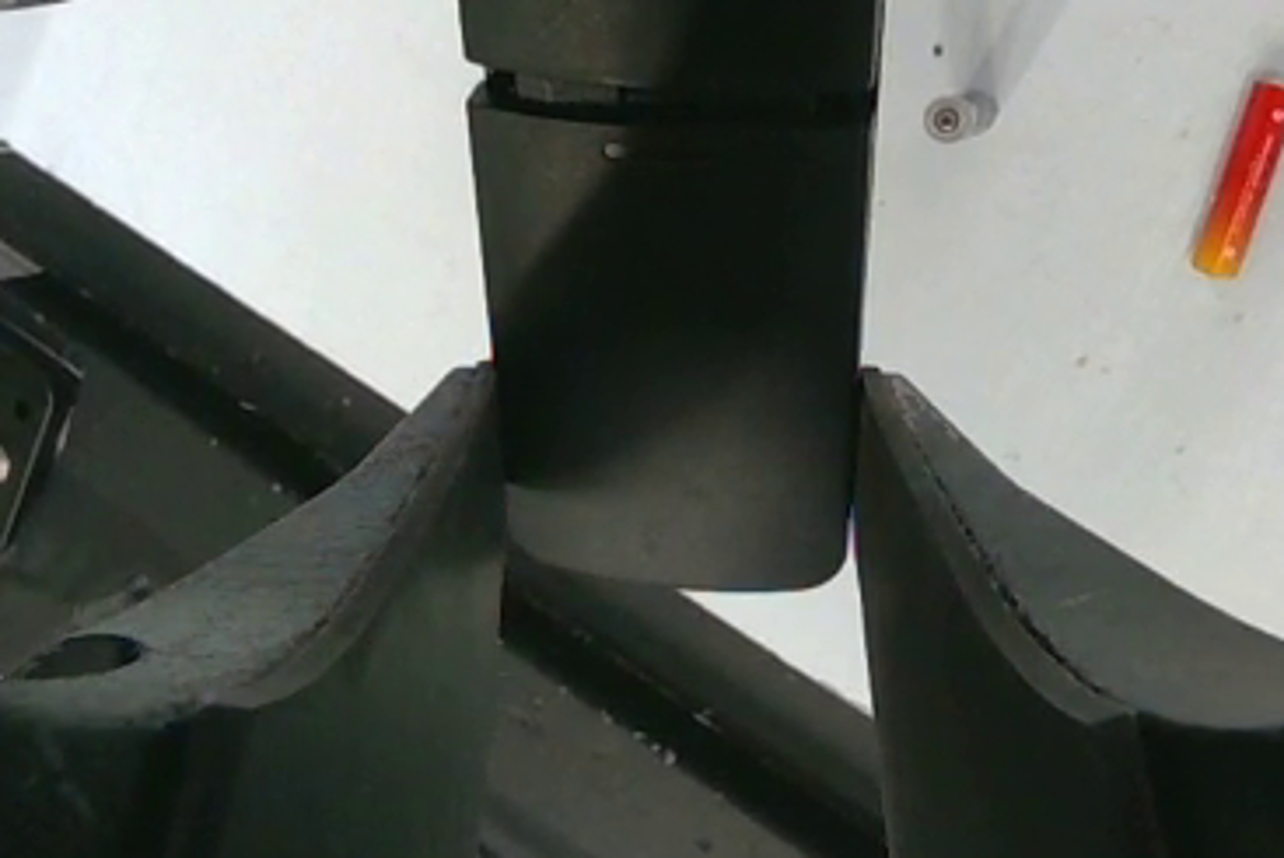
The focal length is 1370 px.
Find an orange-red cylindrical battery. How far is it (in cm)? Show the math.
Position in the image: (1247, 176)
Opposite edges: (1210, 276), (1281, 75)
Span in pixels = √((1281 - 1210)² + (276 - 75)²) = 213 px
Physical span ≈ 4.5 cm
Distance = focal length · physical span / span in pixels = 1370 · 4.5 / 213 = 28.9 cm
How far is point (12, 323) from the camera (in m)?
0.422
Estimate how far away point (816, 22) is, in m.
0.121
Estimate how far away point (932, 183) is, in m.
0.323
